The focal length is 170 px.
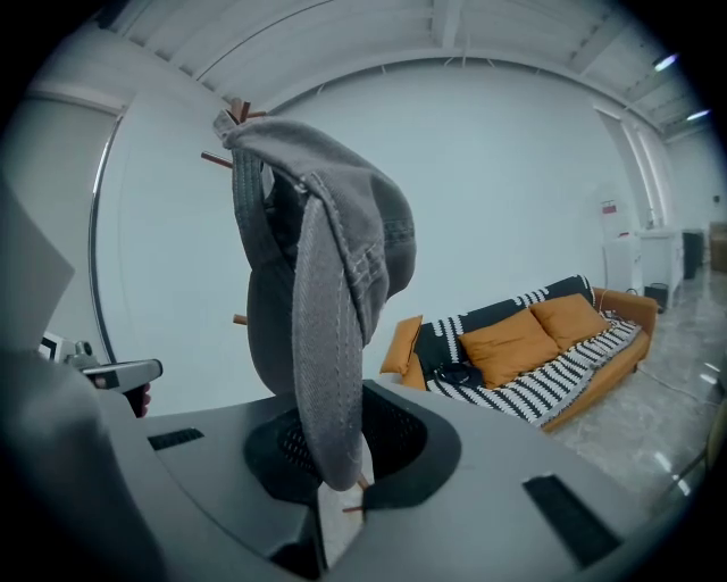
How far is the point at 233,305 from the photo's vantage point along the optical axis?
2.729ft

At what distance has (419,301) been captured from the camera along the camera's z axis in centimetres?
106.4

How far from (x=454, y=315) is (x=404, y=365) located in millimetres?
485

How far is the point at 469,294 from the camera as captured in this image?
988 millimetres

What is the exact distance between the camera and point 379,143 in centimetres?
93.3

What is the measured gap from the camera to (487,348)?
786mm

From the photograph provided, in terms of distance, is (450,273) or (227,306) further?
(450,273)

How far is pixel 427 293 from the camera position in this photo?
1046 mm

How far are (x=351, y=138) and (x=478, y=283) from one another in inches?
51.53

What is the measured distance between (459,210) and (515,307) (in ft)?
2.335

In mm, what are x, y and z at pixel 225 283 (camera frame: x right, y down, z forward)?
(-755, -55, 810)

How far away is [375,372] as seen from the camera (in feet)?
3.935

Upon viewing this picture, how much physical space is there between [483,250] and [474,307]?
36.7 centimetres

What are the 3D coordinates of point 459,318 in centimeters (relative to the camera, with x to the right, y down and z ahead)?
(62.4, 16.2, 99.5)

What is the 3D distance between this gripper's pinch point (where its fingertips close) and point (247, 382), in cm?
99.3

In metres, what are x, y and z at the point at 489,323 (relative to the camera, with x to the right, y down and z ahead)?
(0.800, 0.188, 0.920)

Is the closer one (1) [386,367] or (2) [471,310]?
(1) [386,367]

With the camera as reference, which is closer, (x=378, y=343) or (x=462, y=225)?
(x=462, y=225)

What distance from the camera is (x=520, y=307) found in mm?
865

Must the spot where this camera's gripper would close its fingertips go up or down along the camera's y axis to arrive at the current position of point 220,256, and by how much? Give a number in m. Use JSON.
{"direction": "up", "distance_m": 0.265}

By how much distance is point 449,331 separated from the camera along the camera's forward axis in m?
0.996

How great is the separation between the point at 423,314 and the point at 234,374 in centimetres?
114.2

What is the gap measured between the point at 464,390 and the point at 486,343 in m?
0.288

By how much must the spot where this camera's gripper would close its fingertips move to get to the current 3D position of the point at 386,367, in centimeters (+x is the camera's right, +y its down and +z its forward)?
(14.6, 35.0, 77.4)

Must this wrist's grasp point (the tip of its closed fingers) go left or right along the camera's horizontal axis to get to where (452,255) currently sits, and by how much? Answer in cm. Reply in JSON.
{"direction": "right", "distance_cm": 57.4}
